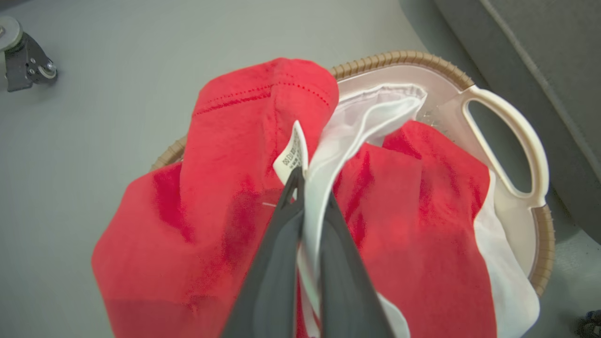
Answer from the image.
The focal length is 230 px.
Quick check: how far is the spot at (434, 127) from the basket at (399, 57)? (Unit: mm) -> 88 mm
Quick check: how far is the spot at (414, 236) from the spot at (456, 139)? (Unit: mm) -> 119 mm
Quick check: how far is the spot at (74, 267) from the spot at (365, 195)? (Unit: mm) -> 371 mm
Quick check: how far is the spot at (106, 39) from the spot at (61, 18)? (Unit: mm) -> 90 mm
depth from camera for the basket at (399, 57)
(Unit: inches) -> 7.7 in
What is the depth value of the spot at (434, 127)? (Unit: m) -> 0.238 m
